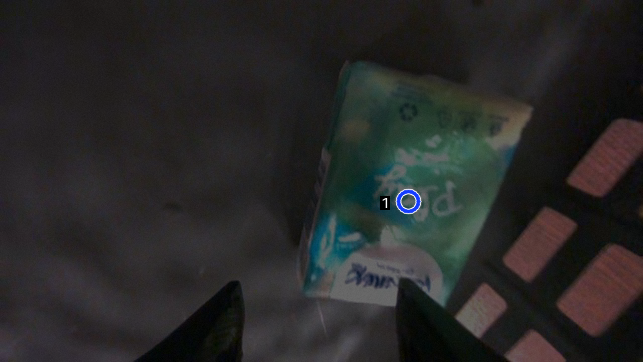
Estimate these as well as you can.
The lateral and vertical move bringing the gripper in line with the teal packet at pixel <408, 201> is 0.025 m to the right and 0.027 m up.
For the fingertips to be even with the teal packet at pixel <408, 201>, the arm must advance 0.009 m.
